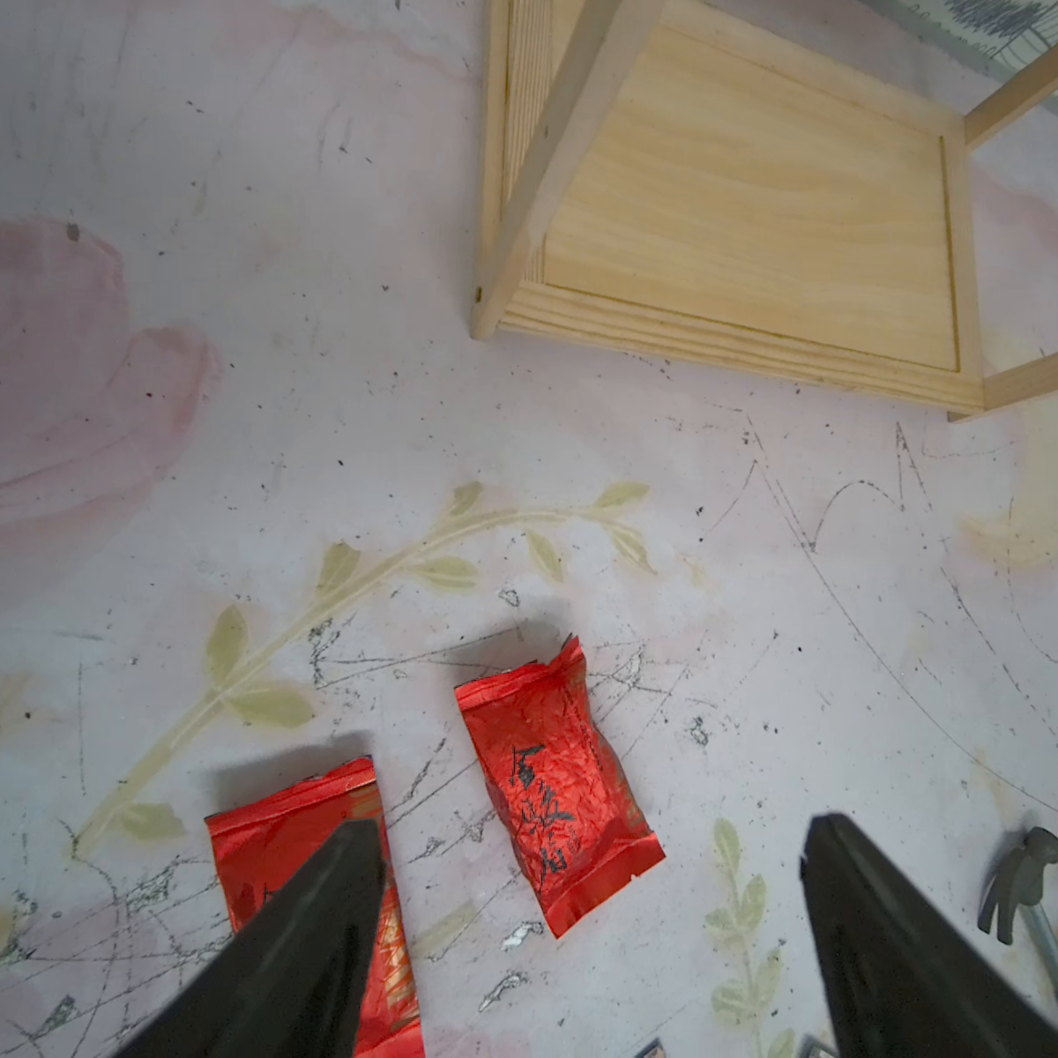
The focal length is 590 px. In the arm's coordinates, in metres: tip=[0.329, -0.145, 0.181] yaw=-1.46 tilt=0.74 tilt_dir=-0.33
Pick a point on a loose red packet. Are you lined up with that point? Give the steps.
Loose red packet: pixel (291, 842)
Where the gripper would land if it went straight down: (449, 721)
Error right in the image ~ -0.055 m
Error up in the image ~ -0.033 m
Image right, in the arm's axes = (cos(yaw), sin(yaw)) = (cos(-1.46), sin(-1.46)) = (0.111, -0.994)
Image up, in the arm's axes = (-sin(yaw), cos(yaw)) = (0.994, 0.111)
Move = error right * image right + error up * image up = -0.055 * (0.111, -0.994) + (-0.033) * (0.994, 0.111) = (-0.039, 0.051) m
Goal = tip + move = (0.329, -0.145) + (-0.039, 0.051) = (0.290, -0.094) m
Distance to move = sqrt((-0.039)**2 + 0.051**2) = 0.064 m
Lined up (within 0.02 m)? 0.064 >= 0.02, so no
